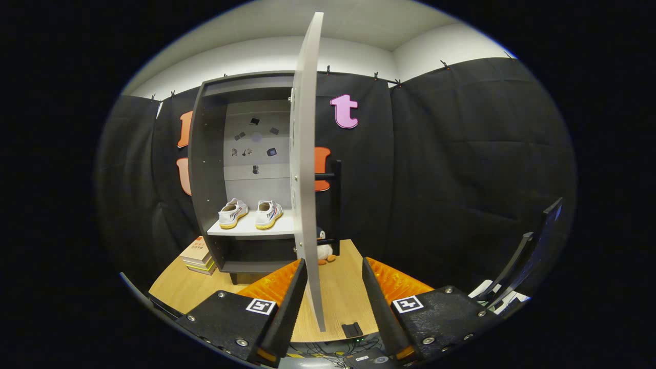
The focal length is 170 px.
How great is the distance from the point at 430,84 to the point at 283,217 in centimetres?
120.9

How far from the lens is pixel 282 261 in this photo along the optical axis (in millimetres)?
602

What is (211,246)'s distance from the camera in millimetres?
468

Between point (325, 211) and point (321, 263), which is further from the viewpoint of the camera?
point (325, 211)

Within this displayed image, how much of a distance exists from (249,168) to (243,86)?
43.6 centimetres

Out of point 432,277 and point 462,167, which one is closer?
point 462,167

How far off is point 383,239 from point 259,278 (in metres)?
0.90

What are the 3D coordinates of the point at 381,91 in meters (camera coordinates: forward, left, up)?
(0.961, -0.349, 0.817)

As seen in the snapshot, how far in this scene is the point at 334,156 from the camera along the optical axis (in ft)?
3.28

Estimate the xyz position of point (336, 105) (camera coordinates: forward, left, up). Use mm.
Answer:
(938, -27, 621)

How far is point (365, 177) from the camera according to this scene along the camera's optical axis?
1054 millimetres

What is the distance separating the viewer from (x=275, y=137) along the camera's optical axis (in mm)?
732

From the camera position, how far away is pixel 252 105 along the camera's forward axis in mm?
662

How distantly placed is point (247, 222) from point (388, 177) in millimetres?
899

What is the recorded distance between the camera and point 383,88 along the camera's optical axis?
957 mm

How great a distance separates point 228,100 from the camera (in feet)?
1.69

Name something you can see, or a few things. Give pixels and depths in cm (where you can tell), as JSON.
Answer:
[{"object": "pale grey cabinet door", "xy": [306, 154]}, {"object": "white yellow-soled shoes", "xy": [267, 216], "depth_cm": 54.3}]
